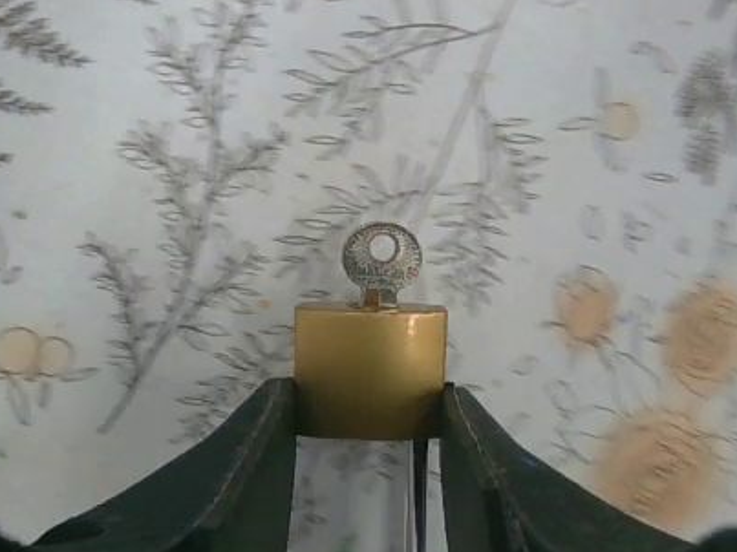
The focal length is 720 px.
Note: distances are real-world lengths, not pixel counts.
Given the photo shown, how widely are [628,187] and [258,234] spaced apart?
0.093 metres

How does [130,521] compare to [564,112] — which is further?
[564,112]

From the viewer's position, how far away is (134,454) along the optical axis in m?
0.160

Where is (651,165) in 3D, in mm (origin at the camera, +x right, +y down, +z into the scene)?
(72, -28, 182)

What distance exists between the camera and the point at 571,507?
8.2 centimetres

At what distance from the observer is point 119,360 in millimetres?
157

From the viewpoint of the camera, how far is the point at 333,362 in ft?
0.451

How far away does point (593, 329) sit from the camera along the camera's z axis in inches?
7.22

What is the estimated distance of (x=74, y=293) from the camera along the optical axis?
153 mm

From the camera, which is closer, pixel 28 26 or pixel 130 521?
pixel 130 521

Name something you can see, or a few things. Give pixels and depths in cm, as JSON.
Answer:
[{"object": "key", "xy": [381, 260], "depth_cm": 14.5}, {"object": "small brass padlock", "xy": [370, 366], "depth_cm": 13.8}]

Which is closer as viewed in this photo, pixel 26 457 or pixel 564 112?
pixel 26 457

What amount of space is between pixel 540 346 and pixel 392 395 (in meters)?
0.058

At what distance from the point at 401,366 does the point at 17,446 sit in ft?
0.283

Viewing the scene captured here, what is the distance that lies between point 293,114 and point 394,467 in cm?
8.7

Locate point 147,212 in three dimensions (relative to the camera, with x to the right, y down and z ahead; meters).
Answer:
(-0.047, -0.013, 0.155)

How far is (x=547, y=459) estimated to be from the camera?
0.185m

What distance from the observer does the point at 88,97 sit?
150mm
